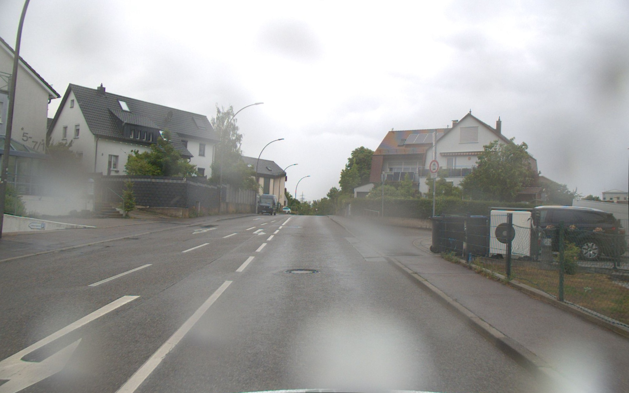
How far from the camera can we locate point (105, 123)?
165 feet

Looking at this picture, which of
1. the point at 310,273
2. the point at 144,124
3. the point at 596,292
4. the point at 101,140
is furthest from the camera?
the point at 144,124

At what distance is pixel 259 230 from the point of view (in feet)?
88.9

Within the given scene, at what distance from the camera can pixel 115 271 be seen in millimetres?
11170

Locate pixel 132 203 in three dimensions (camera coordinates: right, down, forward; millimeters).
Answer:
(-11472, 600, 32475)

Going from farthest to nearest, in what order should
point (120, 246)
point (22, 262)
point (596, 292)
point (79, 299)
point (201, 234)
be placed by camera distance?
point (201, 234) > point (120, 246) > point (22, 262) > point (596, 292) > point (79, 299)

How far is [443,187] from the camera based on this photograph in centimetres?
4600

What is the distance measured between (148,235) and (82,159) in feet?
108

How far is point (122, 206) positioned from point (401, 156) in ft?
113

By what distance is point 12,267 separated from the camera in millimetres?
11820

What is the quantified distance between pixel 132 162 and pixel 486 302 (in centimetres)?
4553

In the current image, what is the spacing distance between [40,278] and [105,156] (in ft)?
137

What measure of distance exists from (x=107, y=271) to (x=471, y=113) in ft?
165

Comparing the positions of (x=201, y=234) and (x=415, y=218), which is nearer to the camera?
(x=201, y=234)

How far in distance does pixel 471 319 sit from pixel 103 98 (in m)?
52.7

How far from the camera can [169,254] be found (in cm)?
1431

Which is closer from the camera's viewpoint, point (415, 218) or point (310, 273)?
point (310, 273)

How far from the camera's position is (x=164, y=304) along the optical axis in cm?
760

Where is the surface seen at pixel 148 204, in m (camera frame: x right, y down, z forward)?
(-12.06, 0.76, 37.18)

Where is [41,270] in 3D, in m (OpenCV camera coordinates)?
(-5.88, 1.55, 11.18)

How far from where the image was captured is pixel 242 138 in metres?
78.2

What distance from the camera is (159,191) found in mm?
37004
